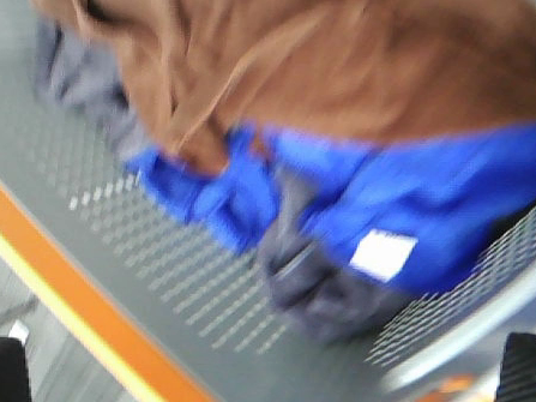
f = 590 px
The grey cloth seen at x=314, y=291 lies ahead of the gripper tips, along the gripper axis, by 246 mm.
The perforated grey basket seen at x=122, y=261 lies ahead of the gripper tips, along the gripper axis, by 226 mm.
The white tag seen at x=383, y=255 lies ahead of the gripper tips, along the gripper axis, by 216 mm.
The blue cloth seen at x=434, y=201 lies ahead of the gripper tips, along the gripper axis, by 205 mm.
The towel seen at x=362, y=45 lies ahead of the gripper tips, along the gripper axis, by 221 mm.
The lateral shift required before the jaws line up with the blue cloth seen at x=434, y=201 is 97 mm to the right.
